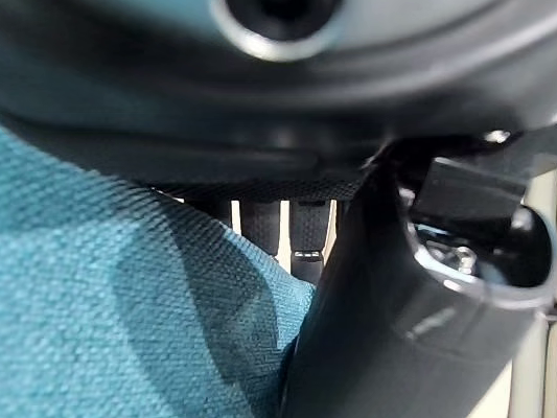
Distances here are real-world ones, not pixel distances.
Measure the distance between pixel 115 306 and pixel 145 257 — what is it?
0.041 ft

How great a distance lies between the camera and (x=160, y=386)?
0.068 meters

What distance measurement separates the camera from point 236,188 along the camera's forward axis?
0.283 feet

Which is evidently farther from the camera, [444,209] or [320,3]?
[444,209]

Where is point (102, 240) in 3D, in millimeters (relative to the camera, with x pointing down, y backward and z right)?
(7, -70, -38)

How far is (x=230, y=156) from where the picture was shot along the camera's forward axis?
0.225 ft

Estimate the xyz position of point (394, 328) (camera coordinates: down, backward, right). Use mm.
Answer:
(25, -63, 24)

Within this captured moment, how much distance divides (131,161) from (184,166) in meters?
0.011

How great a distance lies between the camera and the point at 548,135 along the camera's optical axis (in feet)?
0.217

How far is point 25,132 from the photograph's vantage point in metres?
0.065

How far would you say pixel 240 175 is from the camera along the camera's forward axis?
0.247 feet

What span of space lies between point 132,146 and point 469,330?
0.248 feet

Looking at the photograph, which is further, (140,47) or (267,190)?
(267,190)

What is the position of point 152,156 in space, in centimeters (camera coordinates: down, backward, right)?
(-1.1, -6.9, -2.7)

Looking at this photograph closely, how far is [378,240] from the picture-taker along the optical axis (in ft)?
0.218

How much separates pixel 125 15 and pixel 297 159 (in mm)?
37

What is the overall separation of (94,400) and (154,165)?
0.048m

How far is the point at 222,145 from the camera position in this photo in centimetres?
6.6

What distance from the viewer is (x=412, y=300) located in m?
0.060

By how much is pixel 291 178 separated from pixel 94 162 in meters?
0.043
